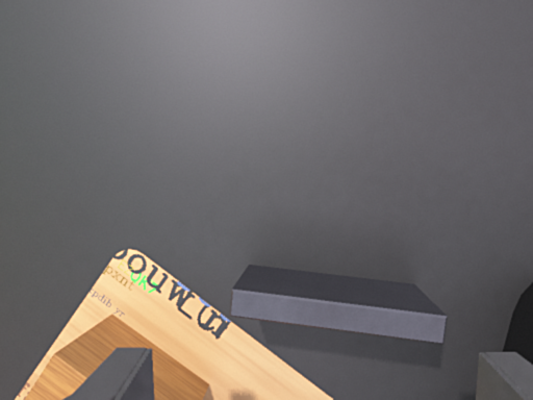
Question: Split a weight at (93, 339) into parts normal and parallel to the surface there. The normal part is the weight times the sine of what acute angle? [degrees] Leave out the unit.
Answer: 0

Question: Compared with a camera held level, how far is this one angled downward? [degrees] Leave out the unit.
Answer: 83

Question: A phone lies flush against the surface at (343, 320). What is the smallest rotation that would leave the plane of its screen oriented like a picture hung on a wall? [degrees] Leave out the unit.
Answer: 90

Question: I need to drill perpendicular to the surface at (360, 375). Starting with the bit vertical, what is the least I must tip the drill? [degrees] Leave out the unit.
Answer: 0

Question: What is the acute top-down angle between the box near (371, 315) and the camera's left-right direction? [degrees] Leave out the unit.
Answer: 6

